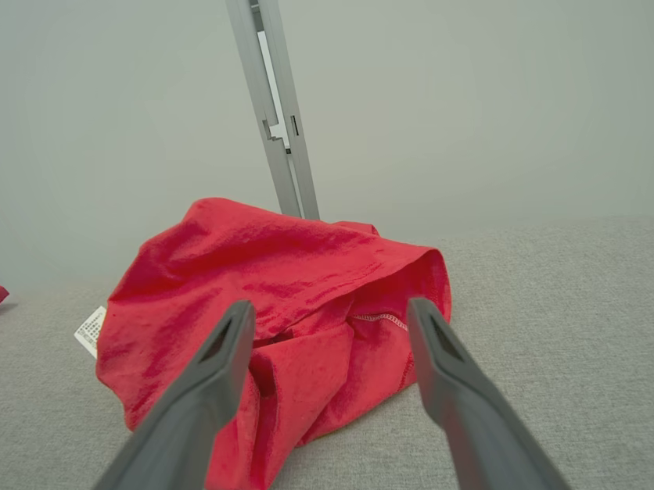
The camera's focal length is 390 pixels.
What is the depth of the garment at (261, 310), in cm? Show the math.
True size ≈ 17.7 cm
Edge pixels: (188, 211), (347, 424)
Size in pixels = sqrt((347 - 188)^2 + (424 - 211)^2) = 266 px
Distance = focal length * true size / size in pixels = 390 * 17.7 / 266 = 26.0 cm
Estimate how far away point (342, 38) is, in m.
0.625
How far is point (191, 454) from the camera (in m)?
0.070
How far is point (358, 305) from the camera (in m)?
0.307
